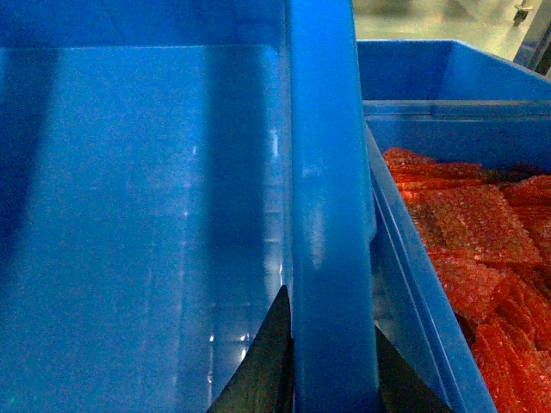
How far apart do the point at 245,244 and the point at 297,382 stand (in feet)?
0.540

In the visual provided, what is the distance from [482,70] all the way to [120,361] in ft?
2.618

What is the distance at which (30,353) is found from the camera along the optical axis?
20.5 cm

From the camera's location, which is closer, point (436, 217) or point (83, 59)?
point (83, 59)

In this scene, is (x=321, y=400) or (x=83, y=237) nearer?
(x=321, y=400)

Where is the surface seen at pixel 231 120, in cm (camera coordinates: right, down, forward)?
(-3.8, -7.1, 26.2)

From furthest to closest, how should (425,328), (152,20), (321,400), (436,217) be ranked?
(436,217) > (152,20) > (425,328) > (321,400)

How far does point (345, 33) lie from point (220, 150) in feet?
0.594

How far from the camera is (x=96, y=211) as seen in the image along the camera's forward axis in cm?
24.1

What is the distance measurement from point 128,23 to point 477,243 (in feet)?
1.274

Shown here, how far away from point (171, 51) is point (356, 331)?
0.283 metres

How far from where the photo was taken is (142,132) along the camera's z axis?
26.1cm

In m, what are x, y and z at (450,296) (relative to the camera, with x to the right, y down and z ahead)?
(0.160, 0.078, 0.323)

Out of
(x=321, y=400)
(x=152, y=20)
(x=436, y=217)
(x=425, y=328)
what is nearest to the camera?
(x=321, y=400)

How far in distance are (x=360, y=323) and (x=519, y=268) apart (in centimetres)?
37.4

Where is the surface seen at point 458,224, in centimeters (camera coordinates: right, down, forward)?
(20.1, 1.2, 38.8)

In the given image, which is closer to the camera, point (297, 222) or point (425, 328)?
point (297, 222)

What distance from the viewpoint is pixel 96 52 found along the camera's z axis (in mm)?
279

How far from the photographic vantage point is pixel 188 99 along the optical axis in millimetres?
268

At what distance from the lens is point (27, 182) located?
0.248 metres

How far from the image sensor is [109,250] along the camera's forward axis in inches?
9.02

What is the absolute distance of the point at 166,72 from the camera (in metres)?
0.275

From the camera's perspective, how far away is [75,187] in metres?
0.247
